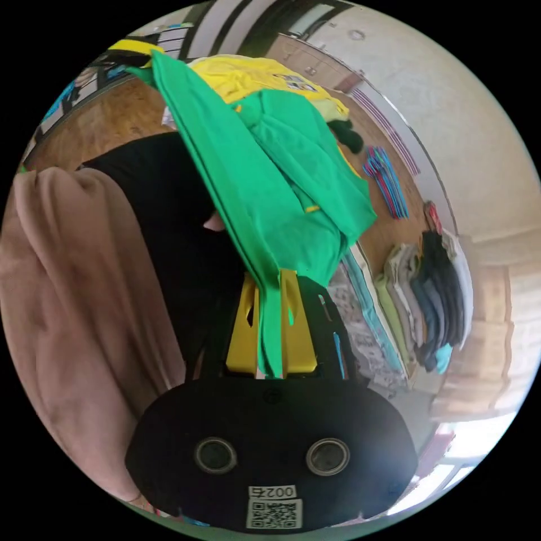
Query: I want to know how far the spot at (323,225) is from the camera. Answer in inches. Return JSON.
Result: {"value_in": 15.2}
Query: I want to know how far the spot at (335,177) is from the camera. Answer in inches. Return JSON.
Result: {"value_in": 17.5}
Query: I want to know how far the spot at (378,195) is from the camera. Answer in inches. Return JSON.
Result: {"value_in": 25.3}
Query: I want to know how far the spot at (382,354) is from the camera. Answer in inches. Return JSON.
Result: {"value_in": 29.3}
